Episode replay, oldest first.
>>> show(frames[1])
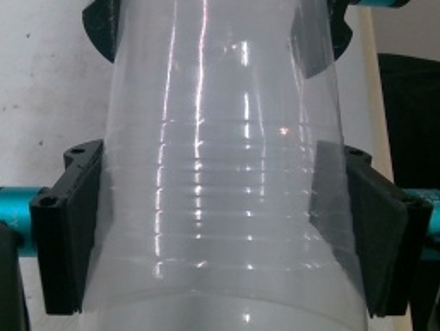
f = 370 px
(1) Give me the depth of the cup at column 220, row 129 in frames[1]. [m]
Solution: Approx. 0.078 m
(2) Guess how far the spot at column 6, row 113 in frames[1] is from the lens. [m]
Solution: Approx. 0.197 m
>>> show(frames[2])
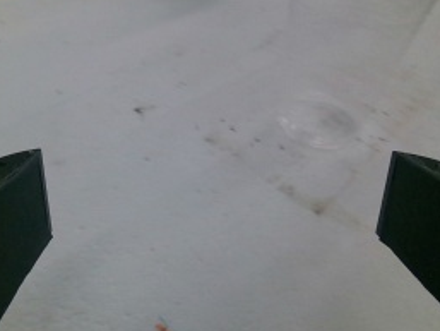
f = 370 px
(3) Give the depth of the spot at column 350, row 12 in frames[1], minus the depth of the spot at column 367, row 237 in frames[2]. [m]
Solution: 0.065 m
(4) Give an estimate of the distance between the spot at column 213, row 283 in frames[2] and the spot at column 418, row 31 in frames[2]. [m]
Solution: Approx. 0.300 m
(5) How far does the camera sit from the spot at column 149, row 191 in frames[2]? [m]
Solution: Approx. 0.181 m
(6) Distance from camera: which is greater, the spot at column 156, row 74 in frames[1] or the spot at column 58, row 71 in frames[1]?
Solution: The spot at column 58, row 71 in frames[1]
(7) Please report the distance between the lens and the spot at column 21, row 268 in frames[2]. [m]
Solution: Approx. 0.079 m
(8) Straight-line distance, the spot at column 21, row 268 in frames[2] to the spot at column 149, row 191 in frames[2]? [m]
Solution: Approx. 0.103 m
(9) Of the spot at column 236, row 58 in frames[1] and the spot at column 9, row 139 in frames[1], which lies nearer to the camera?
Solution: The spot at column 236, row 58 in frames[1]
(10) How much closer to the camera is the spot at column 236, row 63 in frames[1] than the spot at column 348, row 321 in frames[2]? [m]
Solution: 0.065 m
